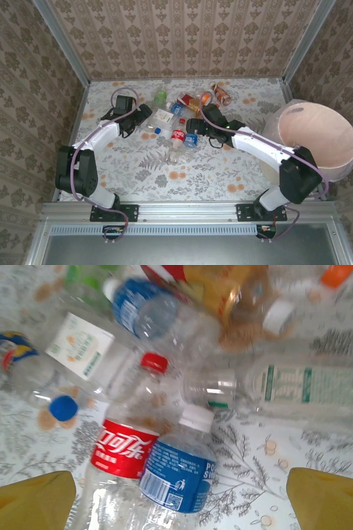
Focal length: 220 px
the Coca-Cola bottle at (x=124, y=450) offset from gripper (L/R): 5.0 centimetres left
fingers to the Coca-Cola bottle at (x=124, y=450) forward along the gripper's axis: 9.1 centimetres
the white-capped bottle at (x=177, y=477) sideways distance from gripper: 0.1 centimetres left
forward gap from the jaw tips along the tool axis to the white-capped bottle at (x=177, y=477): 6.0 centimetres
